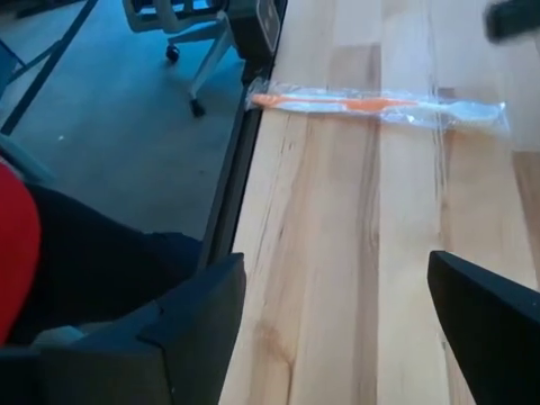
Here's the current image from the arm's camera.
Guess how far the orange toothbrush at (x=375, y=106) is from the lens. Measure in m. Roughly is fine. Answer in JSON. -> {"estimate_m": 0.27}
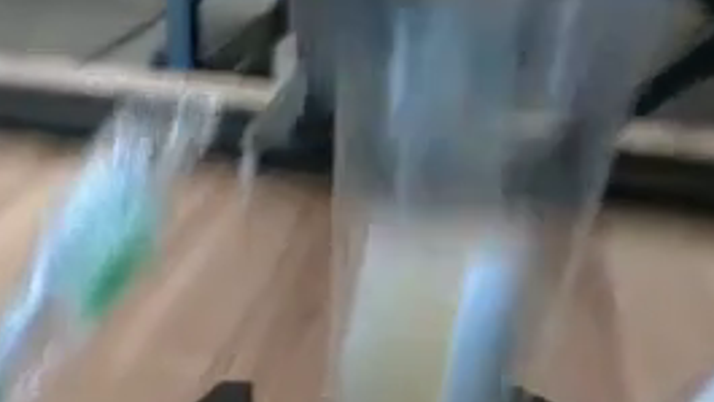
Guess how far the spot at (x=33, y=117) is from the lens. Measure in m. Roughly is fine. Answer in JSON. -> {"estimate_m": 0.65}
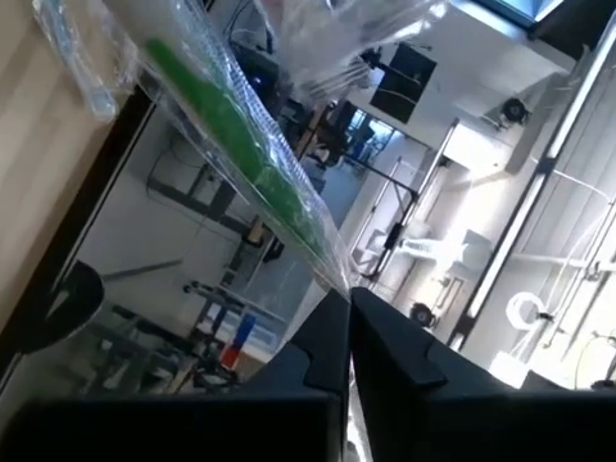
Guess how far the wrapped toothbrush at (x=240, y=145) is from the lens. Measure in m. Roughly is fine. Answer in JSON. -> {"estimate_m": 0.09}
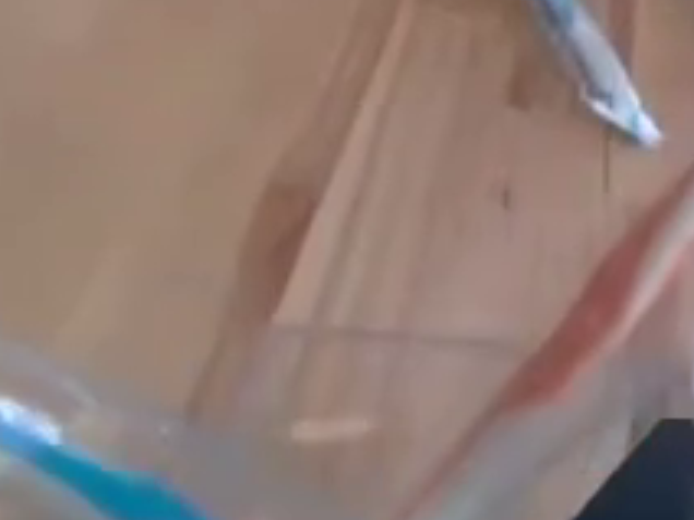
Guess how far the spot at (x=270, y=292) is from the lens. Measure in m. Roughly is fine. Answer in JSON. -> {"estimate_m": 0.28}
